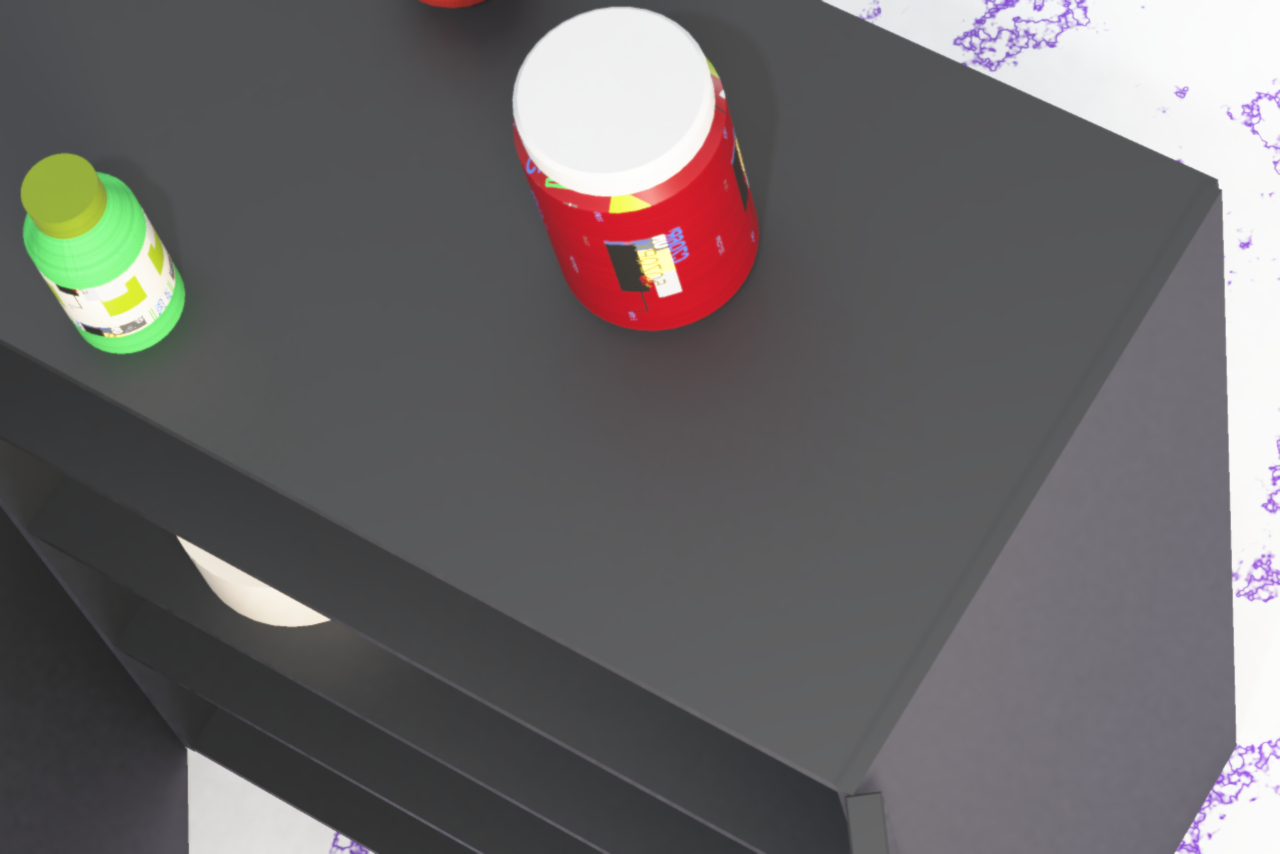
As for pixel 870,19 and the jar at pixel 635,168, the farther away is pixel 870,19.
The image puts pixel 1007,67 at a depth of 219 centimetres.
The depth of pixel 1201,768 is 193 centimetres.
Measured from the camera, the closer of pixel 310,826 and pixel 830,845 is pixel 830,845.
